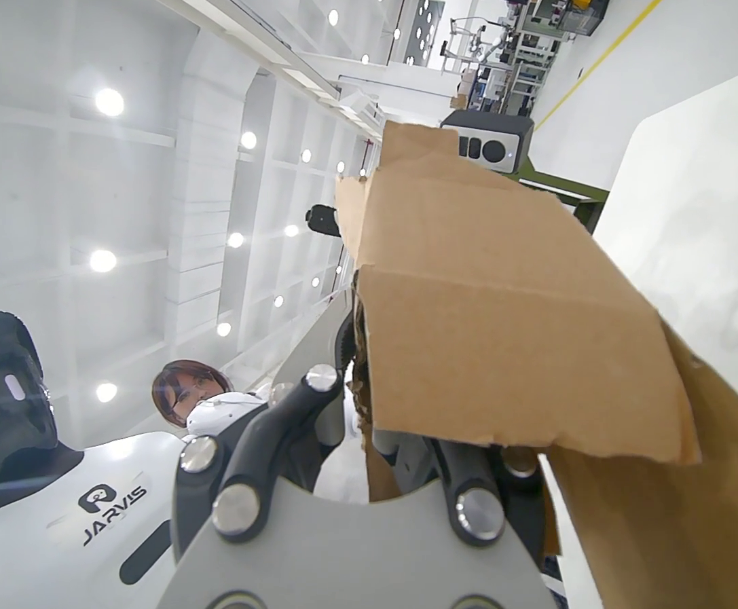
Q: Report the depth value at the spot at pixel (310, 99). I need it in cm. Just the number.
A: 466.7
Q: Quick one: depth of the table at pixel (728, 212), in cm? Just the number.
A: 26.4
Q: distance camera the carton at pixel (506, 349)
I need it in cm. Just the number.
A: 7.1
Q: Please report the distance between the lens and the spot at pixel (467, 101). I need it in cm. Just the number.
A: 370.0
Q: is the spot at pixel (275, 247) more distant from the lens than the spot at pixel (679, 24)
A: Yes.
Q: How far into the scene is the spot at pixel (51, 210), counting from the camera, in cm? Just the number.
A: 293.0
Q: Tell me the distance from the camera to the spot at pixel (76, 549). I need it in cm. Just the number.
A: 28.9
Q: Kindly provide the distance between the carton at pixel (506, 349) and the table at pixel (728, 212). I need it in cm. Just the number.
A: 37.4
